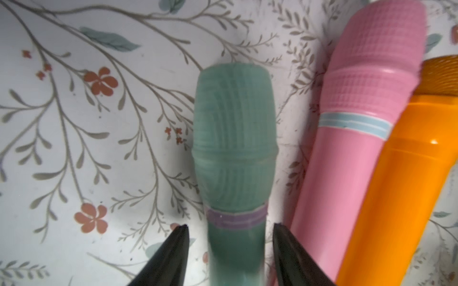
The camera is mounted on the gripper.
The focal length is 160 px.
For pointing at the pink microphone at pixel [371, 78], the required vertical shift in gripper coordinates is up.
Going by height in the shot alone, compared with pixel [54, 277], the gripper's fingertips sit higher.
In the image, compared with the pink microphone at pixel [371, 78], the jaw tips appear lower.
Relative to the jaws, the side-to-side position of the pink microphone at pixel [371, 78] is 0.078 m right.
